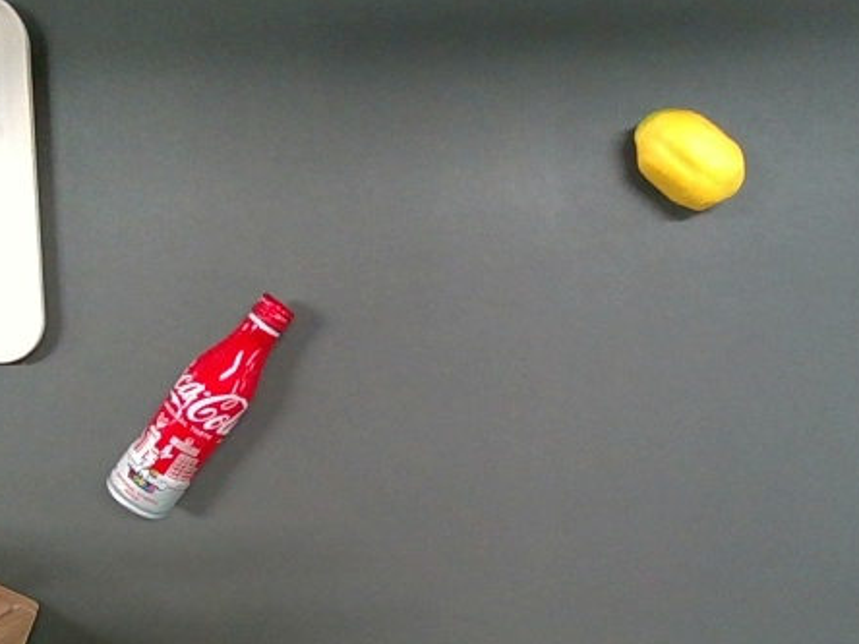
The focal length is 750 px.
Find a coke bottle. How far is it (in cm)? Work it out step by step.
Pixel: (207, 399)
Endpoints: (130, 508), (278, 302)
Size in the image = sqrt((278 - 130)^2 + (508 - 302)^2) = 254 px
Physical size: about 18.4 cm
Depth = focal length * physical size / size in the image = 750 * 18.4 / 254 = 54.3 cm
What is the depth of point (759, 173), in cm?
54.7
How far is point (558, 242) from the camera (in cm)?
55.7
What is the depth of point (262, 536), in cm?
59.2
